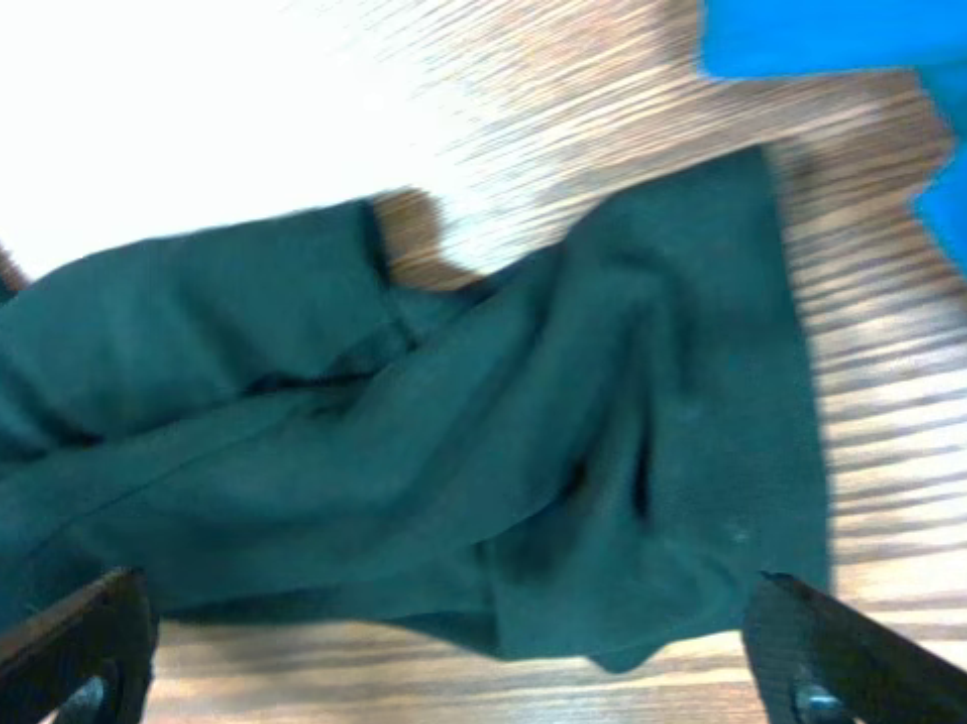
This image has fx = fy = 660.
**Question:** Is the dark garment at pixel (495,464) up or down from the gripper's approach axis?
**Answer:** down

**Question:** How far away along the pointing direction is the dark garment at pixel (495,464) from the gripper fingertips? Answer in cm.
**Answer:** 10.3

